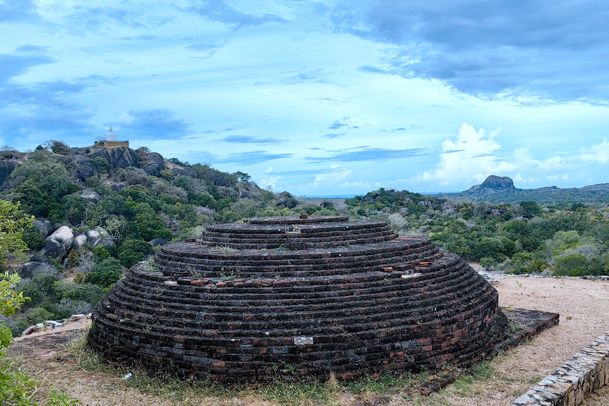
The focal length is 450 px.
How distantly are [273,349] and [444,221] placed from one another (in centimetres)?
3318

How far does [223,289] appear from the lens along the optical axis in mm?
7528

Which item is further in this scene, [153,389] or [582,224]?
[582,224]

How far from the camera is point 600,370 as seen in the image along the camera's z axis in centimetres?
712

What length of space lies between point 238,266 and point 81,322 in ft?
20.9

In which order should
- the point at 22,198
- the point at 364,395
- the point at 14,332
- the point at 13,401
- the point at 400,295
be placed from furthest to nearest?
the point at 22,198, the point at 14,332, the point at 400,295, the point at 364,395, the point at 13,401

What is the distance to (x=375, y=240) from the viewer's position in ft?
31.3

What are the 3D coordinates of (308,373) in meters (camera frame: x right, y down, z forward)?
(0.06, 2.56, 6.67)

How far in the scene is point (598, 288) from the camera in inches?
576

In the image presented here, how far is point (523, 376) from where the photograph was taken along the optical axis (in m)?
7.28

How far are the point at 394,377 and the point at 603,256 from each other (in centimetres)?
1608

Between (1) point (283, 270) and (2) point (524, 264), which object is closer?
(1) point (283, 270)

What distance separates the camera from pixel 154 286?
26.9ft

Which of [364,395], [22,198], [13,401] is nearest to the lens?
[13,401]

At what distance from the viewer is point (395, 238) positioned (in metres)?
10.2

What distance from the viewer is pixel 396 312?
23.7 feet

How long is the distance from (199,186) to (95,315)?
1461 inches

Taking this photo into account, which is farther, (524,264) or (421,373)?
(524,264)

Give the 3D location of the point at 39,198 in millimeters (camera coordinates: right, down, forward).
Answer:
(-16928, -252, 29683)

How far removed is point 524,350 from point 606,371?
56.5 inches

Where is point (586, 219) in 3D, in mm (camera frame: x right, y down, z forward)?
(22002, 1293, 33980)

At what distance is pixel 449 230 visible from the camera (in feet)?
105

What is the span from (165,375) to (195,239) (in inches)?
159
